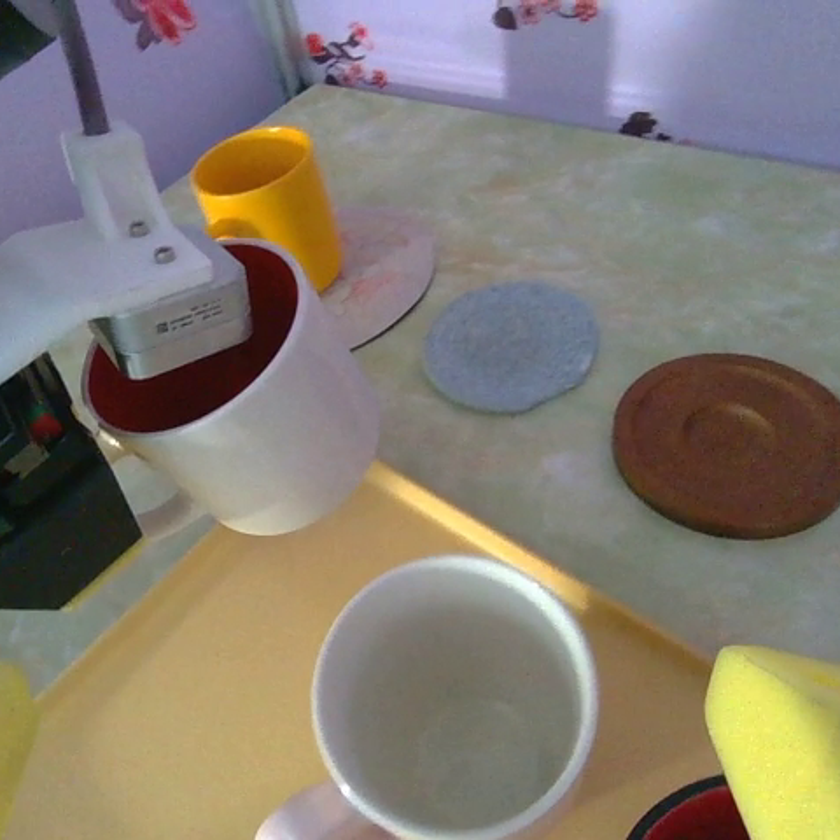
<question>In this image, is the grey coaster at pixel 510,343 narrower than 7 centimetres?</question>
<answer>no</answer>
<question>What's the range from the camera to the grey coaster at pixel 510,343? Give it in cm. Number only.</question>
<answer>41.2</answer>
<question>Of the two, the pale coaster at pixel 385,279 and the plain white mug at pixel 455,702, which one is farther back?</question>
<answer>pale coaster</answer>
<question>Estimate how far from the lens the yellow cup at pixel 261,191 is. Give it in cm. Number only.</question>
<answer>40.9</answer>
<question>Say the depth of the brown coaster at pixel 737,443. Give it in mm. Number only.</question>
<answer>333</answer>
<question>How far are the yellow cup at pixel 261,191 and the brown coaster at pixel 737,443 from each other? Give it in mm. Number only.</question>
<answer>296</answer>
